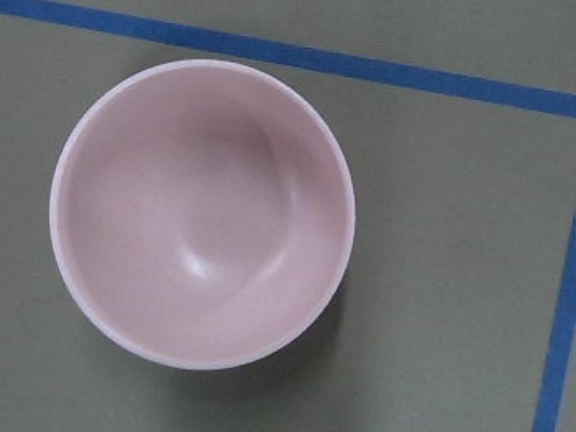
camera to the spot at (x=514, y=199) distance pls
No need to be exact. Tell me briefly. 342 mm from the camera.
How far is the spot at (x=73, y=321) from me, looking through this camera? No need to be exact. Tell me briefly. Approximately 378 mm.
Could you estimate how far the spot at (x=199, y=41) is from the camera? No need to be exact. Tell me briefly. Somewhere near 361 mm.
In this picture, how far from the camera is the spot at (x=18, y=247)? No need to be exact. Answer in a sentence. It's about 380 mm away.
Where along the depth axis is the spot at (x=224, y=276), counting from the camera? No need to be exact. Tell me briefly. 355 mm.
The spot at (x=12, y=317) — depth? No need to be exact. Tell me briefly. Roughly 382 mm.
